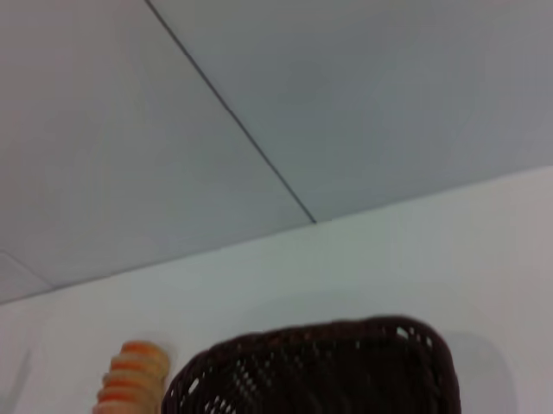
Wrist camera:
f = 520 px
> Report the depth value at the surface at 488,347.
It's 36.1 centimeters away.
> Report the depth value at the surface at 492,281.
It's 39.1 centimeters away.
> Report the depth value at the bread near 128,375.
It's 47.3 centimeters away.
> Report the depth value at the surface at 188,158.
It's 49.3 centimeters away.
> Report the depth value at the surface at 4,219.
It's 60.3 centimeters away.
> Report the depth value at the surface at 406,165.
It's 46.5 centimeters away.
